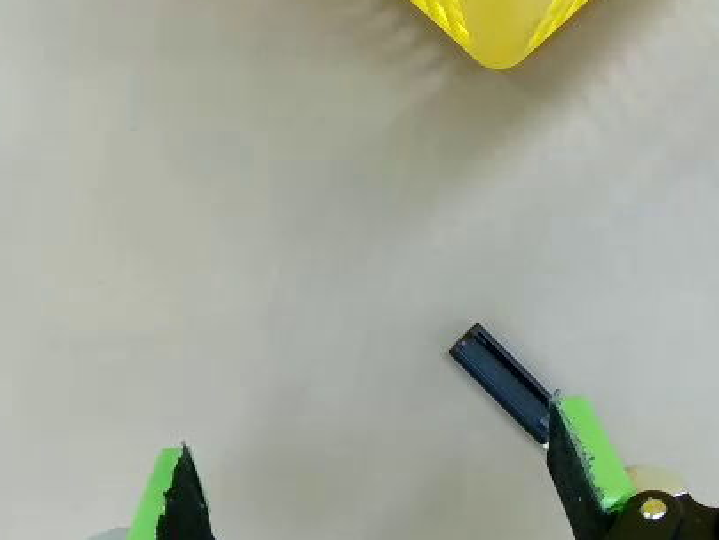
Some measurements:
I'd like the distance from the camera to the point at (x=522, y=491). Measure in cm. Leave out the unit.
23.6
From where this photo was taken, how far away is the point at (x=487, y=503) in cm? Leave out the unit.
23.8
How far is the point at (x=212, y=169) from me, looking through this camera in cm? Leave out the unit.
26.3
how far away is the point at (x=371, y=428) from the camera in this shot
Measure in cm. Leave out the unit.
24.6
What's the depth of the point at (x=110, y=142) in this frame in cm? Leave out the unit.
27.1
